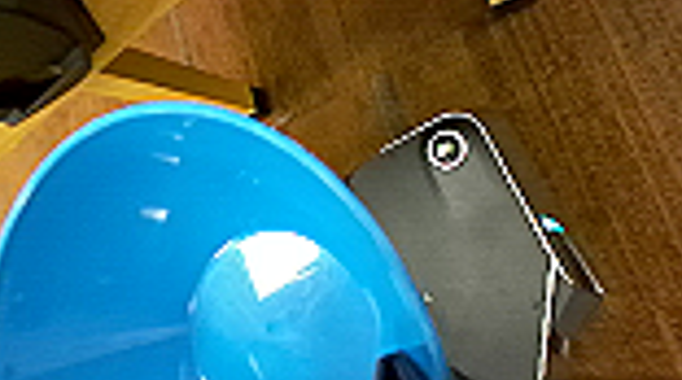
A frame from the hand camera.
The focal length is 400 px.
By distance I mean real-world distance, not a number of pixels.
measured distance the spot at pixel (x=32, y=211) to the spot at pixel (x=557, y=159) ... 30.6in
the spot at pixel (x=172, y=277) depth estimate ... 7.2in
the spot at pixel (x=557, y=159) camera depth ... 28.6in
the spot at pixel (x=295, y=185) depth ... 5.6in
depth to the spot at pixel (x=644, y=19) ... 25.8in
